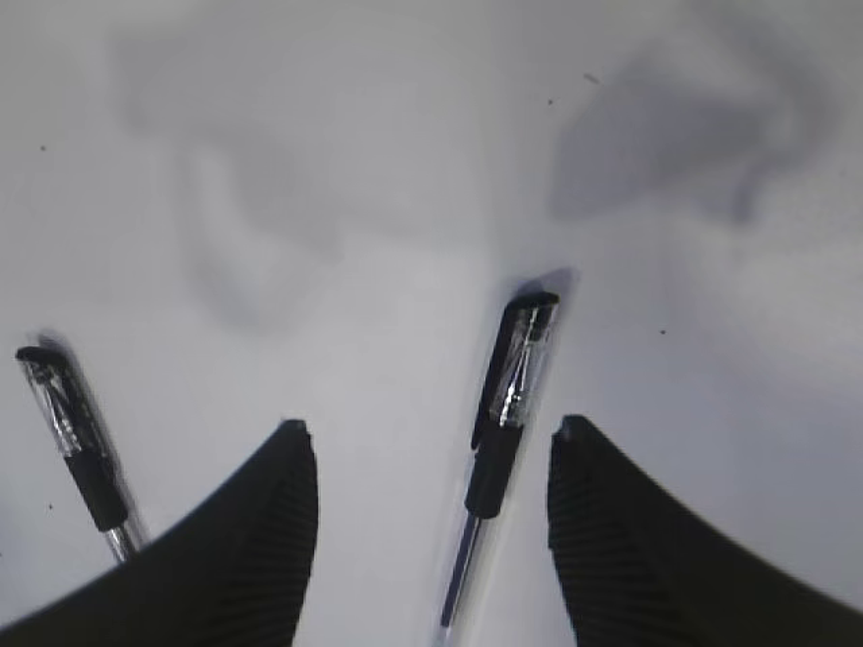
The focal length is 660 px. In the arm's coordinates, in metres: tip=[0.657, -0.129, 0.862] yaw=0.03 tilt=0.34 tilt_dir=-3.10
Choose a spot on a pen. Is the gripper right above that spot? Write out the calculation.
Pen: pixel (55, 384)
Where the gripper would land: (499, 305)
Gap right in the image ≈ -0.146 m
Gap up in the image ≈ -0.046 m
Image right, in the arm's axes = (cos(yaw), sin(yaw)) = (cos(0.03), sin(0.03)) = (1.000, 0.030)
Image up, in the arm's axes = (-sin(yaw), cos(yaw)) = (-0.030, 1.000)
Move = gap right × image right + gap up × image up = -0.146 × (1.000, 0.030) + (-0.046) × (-0.030, 1.000) = (-0.145, -0.050) m
Target = tip + move = (0.657, -0.129) + (-0.145, -0.050) = (0.512, -0.179) m
Distance to move = √((-0.145)² + (-0.050)²) = 0.153 m
Lined up (within 0.02 m)? 0.153 ≥ 0.02, so no
